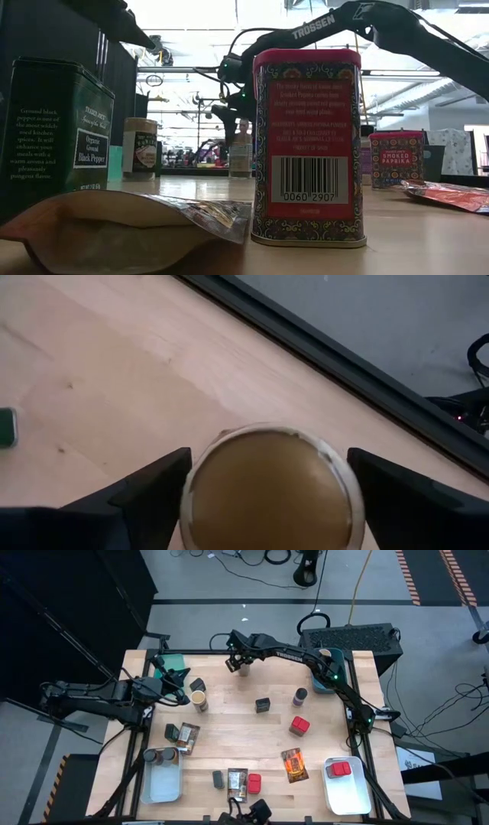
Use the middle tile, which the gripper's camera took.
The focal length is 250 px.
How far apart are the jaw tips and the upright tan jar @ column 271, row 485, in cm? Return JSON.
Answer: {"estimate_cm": 3.8}
